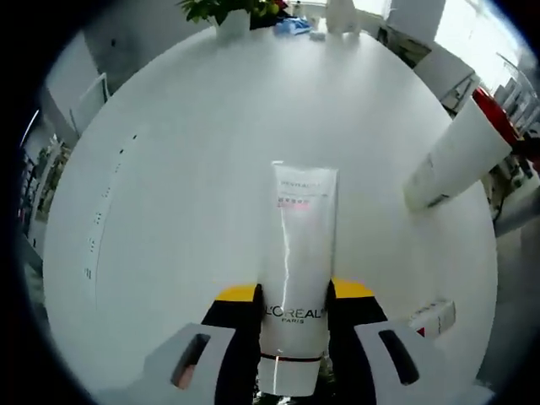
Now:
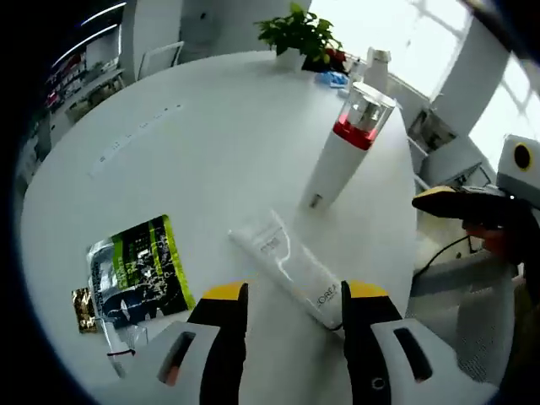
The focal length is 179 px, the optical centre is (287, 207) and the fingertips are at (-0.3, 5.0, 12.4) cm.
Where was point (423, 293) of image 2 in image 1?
[506, 231]
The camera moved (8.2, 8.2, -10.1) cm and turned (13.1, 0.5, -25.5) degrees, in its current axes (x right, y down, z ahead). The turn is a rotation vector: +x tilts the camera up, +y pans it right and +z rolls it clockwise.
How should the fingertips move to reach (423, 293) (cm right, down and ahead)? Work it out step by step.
Match in image 1: (506, 231)
Lens distortion: too large to triangulate
Estimated depth ~ 18.7 cm
Right of the camera ~ 20.5 cm
Down from the camera ~ 12.9 cm
Offset = (right, down, depth) - fingertips = (20.5, 12.9, 18.7) - (-0.3, 5.0, 12.4) = (20.8, 7.9, 6.3) cm
Between the fingers? no
